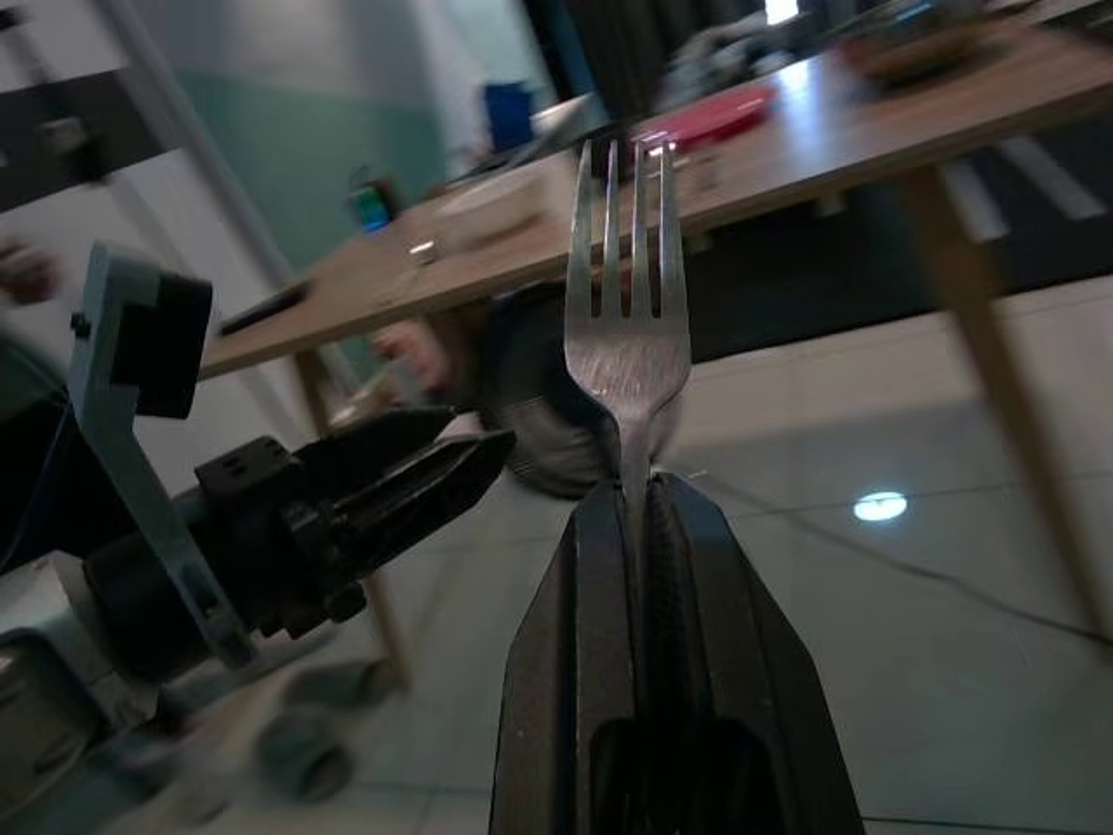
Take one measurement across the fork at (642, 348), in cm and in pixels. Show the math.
Actual size ~ 2.3 cm
Opposite edges: (566, 348), (689, 348)
Size in pixels = 689 - 566 = 123 px
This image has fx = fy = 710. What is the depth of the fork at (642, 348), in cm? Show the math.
Depth = focal length * actual size / size in pixels = 710 * 2.3 / 123 = 13.3 cm
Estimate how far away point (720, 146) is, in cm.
84.0
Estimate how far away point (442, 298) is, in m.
0.799
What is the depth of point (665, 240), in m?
0.130
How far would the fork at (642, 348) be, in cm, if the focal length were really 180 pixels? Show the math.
Depth = focal length * actual size / size in pixels = 180 * 2.3 / 123 = 3.4 cm
